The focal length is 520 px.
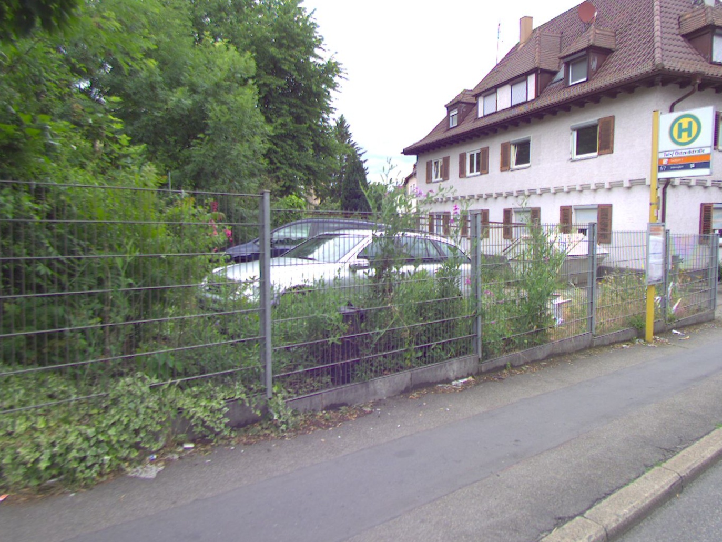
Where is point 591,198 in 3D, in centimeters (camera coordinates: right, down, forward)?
(838, -254, 1880)

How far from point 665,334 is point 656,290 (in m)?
1.14

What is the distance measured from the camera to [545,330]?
21.0ft

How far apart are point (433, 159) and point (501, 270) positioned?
25.4 meters

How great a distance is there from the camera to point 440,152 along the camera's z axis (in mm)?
29331

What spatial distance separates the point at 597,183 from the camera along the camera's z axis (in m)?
18.3

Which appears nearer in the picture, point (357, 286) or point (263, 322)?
point (357, 286)

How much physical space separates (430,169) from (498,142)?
271 inches

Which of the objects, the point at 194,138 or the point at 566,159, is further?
the point at 566,159

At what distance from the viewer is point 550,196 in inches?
822

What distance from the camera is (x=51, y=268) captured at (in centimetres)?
378

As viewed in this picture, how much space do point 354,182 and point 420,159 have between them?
797cm

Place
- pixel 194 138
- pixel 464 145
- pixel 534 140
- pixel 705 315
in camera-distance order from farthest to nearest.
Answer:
pixel 464 145 > pixel 534 140 > pixel 194 138 > pixel 705 315

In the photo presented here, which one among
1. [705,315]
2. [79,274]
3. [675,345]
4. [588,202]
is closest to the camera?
[79,274]

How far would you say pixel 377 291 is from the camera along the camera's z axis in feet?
15.7

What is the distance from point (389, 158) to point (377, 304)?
1.30 metres

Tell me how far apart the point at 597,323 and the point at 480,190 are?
1903 cm

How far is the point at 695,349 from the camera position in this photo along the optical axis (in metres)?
7.19

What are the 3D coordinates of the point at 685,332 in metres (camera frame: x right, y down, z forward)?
(5.31, 0.96, 8.54)

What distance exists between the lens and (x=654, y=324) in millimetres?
8234

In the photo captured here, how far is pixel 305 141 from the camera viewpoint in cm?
2801

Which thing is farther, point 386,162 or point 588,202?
point 588,202

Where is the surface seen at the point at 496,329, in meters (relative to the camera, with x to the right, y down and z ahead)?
(1.68, 0.69, 6.49)
